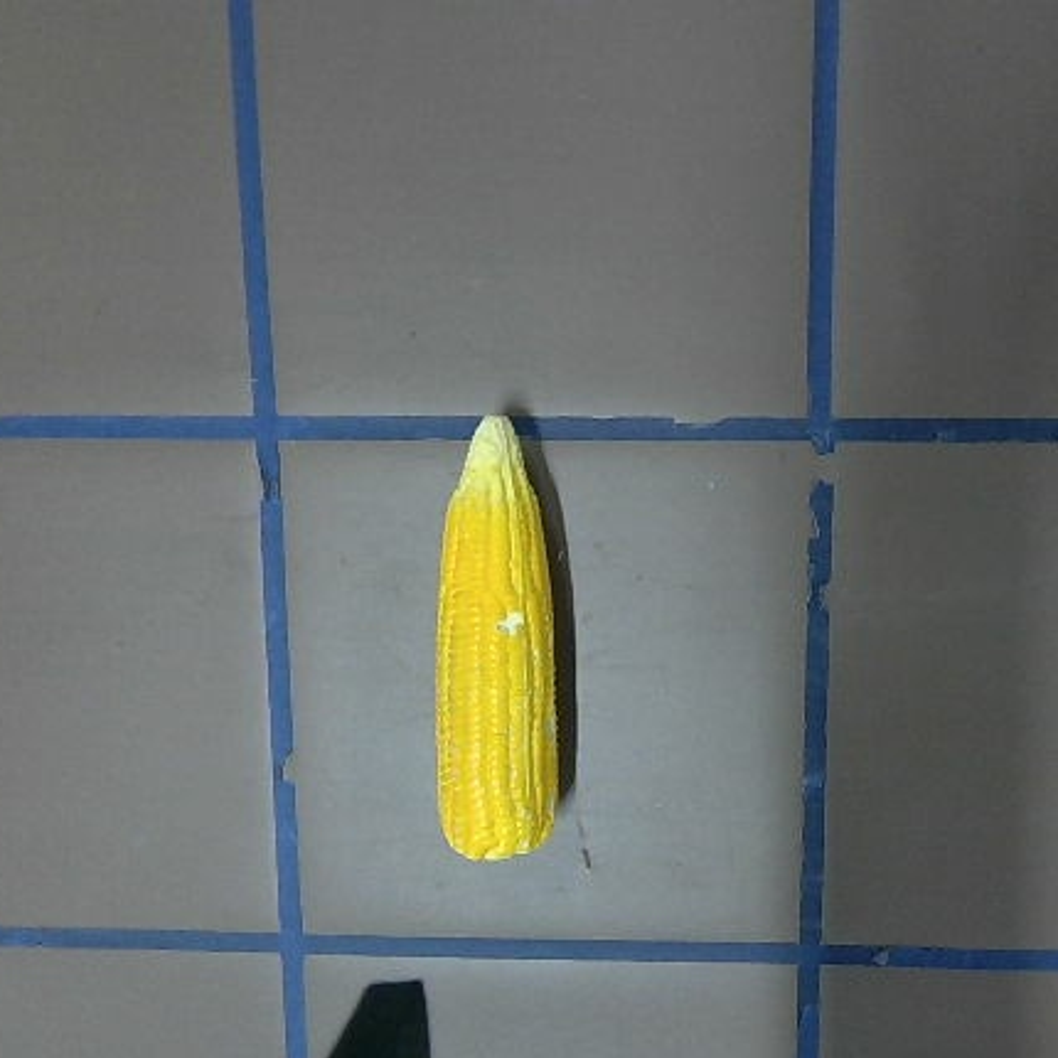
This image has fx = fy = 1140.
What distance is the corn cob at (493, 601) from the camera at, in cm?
46.7 cm
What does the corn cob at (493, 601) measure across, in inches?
1.8 in
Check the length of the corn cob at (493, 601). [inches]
7.3 in
